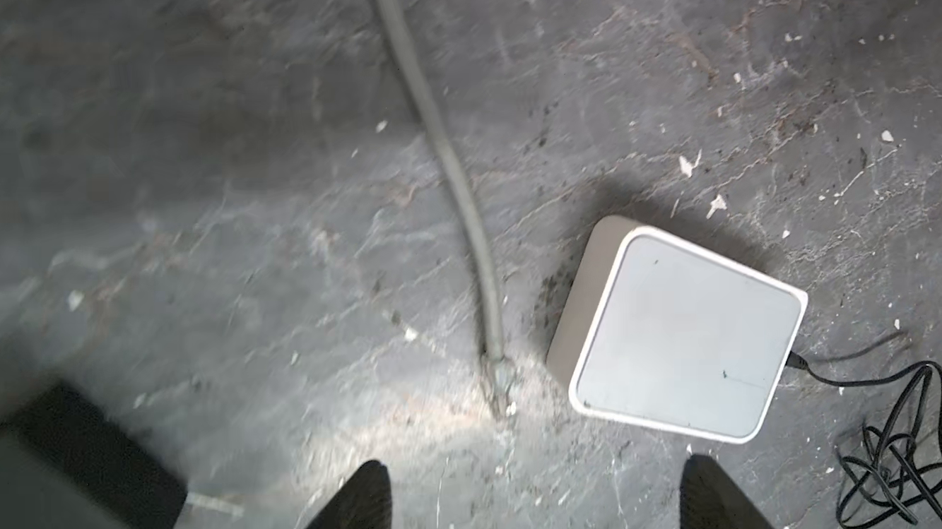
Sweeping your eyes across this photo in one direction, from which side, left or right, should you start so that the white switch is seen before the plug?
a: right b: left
a
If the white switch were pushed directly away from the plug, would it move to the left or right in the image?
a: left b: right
b
